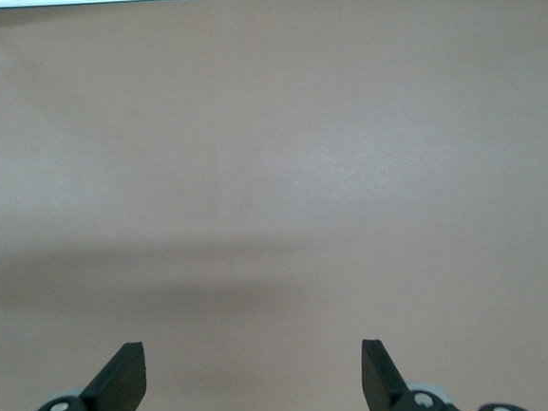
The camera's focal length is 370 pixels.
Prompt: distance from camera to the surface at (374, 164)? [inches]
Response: 23.8 inches.

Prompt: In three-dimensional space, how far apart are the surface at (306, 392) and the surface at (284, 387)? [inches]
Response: 1.5 inches.

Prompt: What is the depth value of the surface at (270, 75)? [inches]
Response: 24.2 inches.

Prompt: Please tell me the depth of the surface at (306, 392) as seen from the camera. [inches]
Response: 24.5 inches.

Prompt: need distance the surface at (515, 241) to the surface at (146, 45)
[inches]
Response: 27.4 inches.

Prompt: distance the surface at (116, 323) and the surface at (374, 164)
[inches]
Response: 20.7 inches.

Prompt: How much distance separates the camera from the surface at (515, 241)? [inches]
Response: 23.2 inches.

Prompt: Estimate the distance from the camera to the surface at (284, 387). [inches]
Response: 24.6 inches.

